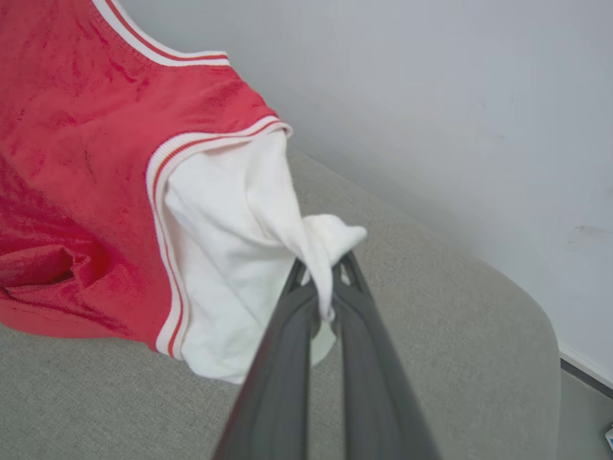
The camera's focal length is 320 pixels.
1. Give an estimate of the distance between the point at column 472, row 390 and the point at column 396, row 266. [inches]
5.9 in
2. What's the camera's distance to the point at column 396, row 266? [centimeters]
36.4 cm
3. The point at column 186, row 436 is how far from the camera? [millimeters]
243 mm
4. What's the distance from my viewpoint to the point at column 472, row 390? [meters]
0.311 m
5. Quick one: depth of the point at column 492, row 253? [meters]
0.576 m
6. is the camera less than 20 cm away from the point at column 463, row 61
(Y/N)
N
